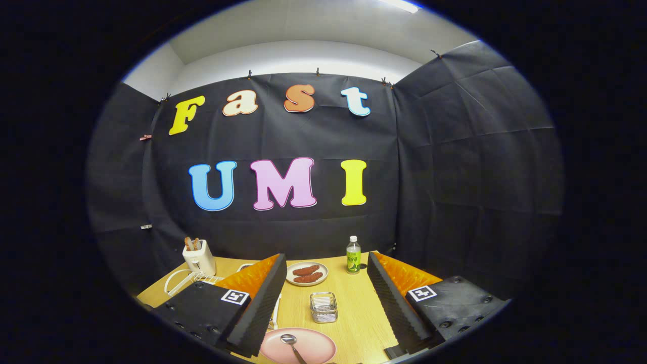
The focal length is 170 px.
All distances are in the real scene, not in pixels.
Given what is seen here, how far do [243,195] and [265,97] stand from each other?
67.6 centimetres

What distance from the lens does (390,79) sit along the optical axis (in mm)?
1046

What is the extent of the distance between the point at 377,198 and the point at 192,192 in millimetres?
1122

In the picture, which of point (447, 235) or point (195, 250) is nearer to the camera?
point (195, 250)

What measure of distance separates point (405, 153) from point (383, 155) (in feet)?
0.554

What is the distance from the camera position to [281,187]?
0.837m

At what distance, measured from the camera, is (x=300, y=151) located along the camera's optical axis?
86.7 centimetres

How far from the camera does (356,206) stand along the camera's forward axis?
3.135 feet

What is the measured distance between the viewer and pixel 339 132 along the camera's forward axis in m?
0.926

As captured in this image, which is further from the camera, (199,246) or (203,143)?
(203,143)

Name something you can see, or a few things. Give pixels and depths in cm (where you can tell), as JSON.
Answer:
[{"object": "green-labelled bottle", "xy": [353, 255], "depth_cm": 61.8}, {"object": "small wire basket", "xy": [323, 307]}, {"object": "white wire dish rack", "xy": [188, 279]}, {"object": "pink plate", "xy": [298, 346]}, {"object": "table", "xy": [356, 313]}, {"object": "pale dish", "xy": [307, 273], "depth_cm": 63.6}]

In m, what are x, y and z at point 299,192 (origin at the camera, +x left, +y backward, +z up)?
(0.150, -0.863, -0.025)

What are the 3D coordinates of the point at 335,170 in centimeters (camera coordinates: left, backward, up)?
(-4.5, -92.0, 11.6)

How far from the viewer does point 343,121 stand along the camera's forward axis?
0.932 m

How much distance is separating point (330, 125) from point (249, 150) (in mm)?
487

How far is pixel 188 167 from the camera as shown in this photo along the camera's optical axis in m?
0.701

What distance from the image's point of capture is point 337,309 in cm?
40.8
